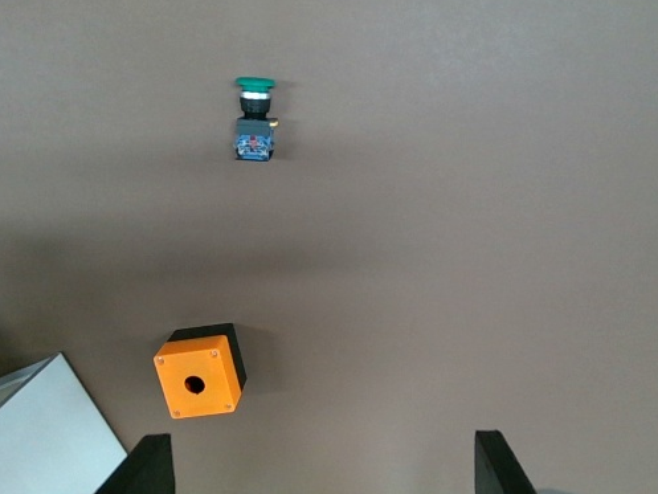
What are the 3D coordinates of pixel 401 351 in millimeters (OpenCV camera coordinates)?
(86, 123, 595)

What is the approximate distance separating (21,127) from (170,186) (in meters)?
0.161

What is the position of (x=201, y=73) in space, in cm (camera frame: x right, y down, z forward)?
(-12.6, -17.3, 51.8)

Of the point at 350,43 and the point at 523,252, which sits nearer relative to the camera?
the point at 350,43

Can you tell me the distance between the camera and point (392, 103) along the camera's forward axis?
51.4 cm

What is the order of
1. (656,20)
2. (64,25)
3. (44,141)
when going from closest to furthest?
(656,20)
(64,25)
(44,141)

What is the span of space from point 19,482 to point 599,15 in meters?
0.708

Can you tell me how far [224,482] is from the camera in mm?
669

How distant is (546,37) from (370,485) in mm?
563

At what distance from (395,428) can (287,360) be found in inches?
6.28

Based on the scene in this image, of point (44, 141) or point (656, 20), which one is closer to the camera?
point (656, 20)

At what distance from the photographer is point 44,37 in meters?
0.519

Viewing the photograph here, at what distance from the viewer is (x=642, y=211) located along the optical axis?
1.728 ft

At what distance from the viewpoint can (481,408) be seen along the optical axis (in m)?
0.611

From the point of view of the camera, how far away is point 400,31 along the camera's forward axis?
49.3cm

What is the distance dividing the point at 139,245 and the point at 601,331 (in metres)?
0.533

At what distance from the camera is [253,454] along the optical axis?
0.653 m

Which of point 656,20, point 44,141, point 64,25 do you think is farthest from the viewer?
point 44,141

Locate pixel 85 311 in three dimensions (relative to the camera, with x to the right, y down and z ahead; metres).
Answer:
(-0.281, 0.075, 0.606)

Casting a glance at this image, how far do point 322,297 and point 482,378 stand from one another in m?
0.215

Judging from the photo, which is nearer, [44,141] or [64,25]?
[64,25]

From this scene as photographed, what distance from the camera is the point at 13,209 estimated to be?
1.885 feet

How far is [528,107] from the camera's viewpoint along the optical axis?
0.504 metres
